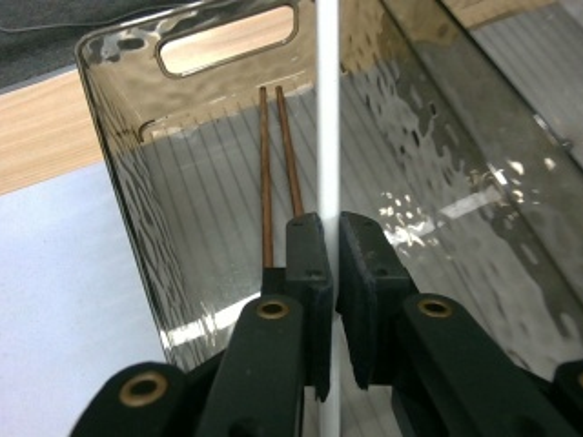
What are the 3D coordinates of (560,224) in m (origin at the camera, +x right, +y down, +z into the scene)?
(0.131, 0.003, 0.189)

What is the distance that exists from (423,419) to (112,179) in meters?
0.15

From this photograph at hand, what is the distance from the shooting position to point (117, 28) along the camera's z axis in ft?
0.64

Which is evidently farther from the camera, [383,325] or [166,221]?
[166,221]

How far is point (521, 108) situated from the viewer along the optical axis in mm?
181

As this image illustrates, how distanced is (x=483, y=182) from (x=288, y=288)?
7.21 inches

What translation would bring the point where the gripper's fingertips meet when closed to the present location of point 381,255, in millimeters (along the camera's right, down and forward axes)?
(7, 1, -29)

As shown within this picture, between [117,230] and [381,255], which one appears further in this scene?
[117,230]

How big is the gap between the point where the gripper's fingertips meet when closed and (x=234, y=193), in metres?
0.14

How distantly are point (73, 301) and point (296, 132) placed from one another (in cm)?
16.7

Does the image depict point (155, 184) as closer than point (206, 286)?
No

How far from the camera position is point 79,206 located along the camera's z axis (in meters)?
0.24

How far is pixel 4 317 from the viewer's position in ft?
0.73

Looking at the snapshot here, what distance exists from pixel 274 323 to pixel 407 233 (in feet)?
0.59

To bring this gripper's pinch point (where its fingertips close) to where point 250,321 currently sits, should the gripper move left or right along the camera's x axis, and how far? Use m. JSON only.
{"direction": "left", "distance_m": 0.019}

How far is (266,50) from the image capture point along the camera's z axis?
0.807ft

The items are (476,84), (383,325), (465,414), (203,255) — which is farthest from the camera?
(203,255)

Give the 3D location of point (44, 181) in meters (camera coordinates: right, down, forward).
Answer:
(-0.157, -0.024, 0.251)

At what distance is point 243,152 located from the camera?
25.1 centimetres

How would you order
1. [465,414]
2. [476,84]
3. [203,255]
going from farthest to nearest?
1. [203,255]
2. [476,84]
3. [465,414]

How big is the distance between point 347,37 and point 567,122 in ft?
0.52

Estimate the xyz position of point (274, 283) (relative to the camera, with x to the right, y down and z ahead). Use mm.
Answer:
(-4, 14, 87)

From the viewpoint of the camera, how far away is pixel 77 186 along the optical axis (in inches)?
9.82

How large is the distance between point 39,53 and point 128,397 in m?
1.45

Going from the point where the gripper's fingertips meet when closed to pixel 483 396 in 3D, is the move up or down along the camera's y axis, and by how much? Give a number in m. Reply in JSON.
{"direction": "down", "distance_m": 0.017}

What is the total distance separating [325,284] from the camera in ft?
0.25

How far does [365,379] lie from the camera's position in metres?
0.08
